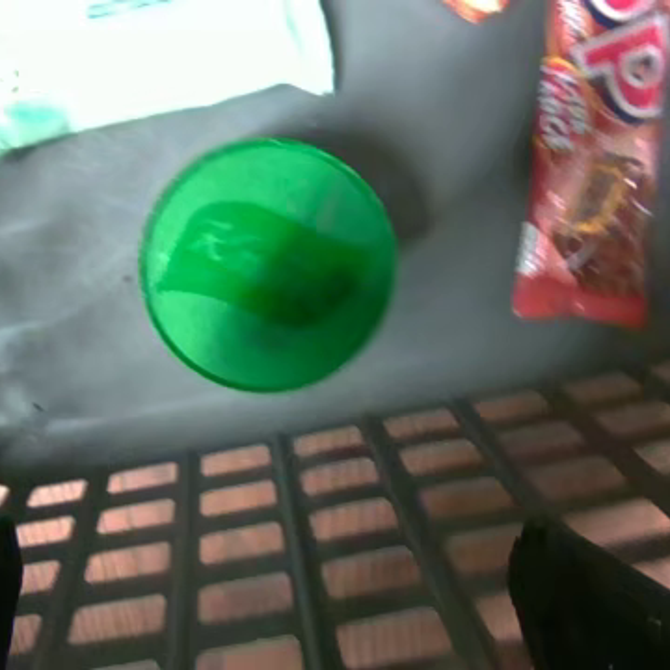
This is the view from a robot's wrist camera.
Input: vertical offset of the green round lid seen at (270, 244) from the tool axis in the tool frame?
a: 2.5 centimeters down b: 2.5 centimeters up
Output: b
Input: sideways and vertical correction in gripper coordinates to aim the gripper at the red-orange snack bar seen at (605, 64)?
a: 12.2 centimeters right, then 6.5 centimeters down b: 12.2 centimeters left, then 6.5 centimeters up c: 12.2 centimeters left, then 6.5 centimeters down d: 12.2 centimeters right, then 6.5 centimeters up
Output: d
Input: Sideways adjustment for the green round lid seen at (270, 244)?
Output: 0.3 centimeters right.
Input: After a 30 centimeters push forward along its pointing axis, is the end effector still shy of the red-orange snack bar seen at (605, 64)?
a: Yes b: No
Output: b
